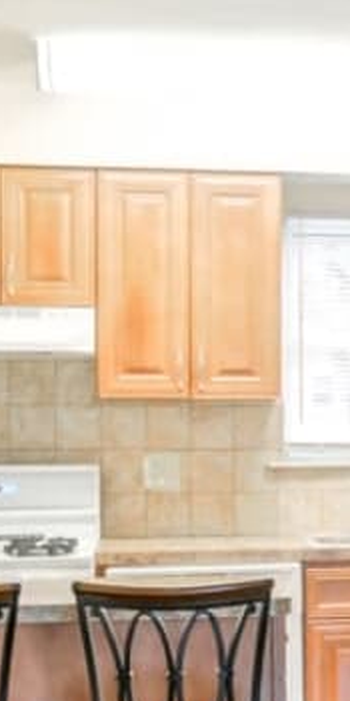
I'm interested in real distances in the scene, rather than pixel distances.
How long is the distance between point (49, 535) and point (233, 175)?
1.53 meters

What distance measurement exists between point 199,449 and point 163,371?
462 mm

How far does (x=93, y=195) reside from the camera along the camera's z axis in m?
3.68

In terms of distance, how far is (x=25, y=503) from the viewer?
3795mm

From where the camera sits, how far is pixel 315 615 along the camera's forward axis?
3.24 metres

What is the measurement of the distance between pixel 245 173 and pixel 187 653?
203cm

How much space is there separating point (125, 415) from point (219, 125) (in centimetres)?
116

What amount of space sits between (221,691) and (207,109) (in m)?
2.39

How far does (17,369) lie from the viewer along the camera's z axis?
3905 millimetres

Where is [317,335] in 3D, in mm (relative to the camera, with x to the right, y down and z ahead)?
(582, -57, 4071)

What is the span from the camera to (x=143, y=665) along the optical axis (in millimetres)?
2276

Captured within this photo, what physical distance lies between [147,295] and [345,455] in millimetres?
1067

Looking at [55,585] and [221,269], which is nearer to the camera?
[55,585]

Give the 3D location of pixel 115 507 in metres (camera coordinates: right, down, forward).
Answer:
(-0.24, 0.63, 3.89)

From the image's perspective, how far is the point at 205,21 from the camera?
316 centimetres

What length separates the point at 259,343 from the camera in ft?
12.2

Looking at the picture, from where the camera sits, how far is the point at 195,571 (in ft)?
10.8

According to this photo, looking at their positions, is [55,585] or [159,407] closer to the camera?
[55,585]

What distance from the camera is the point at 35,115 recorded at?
3.71 m

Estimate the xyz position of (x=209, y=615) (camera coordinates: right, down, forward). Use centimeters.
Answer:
(7, 55, 198)

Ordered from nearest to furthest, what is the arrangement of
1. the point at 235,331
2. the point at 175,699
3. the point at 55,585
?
the point at 175,699 → the point at 55,585 → the point at 235,331

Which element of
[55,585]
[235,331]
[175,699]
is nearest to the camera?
[175,699]

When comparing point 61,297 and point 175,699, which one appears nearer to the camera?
point 175,699
